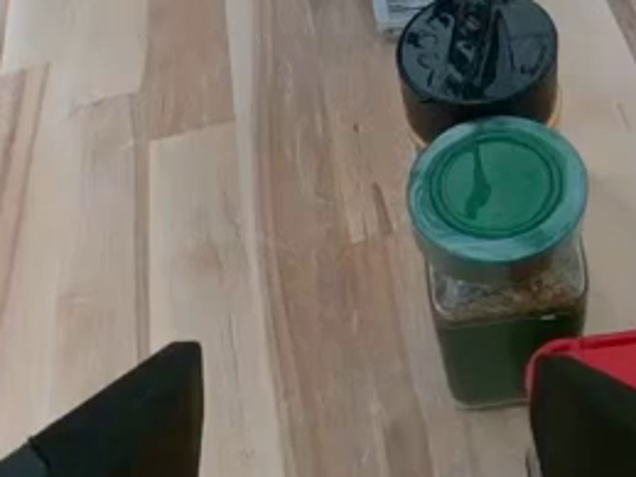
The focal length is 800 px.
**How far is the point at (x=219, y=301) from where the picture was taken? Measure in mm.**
Looks like 329 mm.

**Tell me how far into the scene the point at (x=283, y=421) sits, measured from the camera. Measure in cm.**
About 29.5 cm.

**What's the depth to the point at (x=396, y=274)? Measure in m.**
0.317 m, roughly.

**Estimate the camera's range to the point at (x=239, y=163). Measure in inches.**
Its depth is about 14.4 in.

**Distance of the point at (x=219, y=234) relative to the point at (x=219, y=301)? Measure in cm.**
Looks like 3.3 cm.

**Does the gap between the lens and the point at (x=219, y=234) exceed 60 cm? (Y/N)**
N

